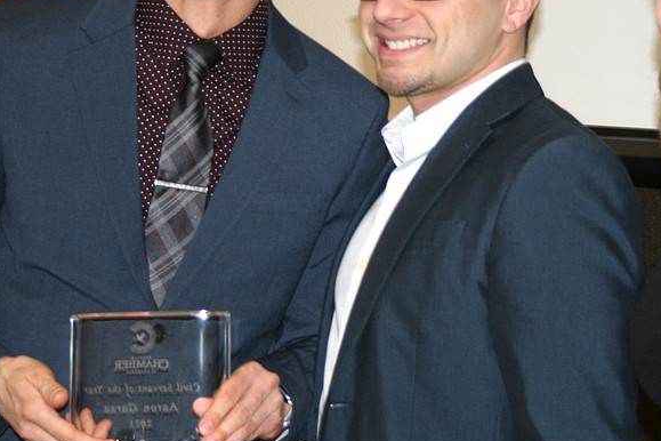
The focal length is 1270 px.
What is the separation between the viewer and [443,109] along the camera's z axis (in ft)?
6.15

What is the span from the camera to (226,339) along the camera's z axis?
1.72m

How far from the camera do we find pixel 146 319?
1.70 metres

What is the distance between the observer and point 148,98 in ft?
6.40

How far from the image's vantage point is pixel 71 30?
1957mm

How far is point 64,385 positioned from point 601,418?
2.49 ft

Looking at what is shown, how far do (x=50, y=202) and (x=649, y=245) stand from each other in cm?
177

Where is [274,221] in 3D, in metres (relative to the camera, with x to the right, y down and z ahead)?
(-0.08, 0.00, 1.92)

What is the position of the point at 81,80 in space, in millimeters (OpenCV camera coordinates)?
(-372, -210, 1917)

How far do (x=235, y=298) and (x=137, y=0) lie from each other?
51 cm

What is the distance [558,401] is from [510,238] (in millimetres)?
208

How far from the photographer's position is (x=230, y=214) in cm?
188

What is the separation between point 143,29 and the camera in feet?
6.60

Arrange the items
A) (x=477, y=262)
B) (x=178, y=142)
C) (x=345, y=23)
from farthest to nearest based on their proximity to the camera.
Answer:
(x=345, y=23)
(x=178, y=142)
(x=477, y=262)

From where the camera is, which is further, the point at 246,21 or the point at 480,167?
the point at 246,21

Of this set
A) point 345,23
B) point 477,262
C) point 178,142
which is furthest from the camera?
point 345,23

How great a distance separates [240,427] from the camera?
1.75 metres

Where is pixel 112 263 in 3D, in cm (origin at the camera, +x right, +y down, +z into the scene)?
(-31, 6, 185)

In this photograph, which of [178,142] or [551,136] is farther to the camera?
[178,142]

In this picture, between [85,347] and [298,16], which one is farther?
[298,16]

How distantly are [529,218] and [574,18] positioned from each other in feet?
4.87

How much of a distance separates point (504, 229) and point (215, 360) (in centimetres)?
44

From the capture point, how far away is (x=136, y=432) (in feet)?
5.62
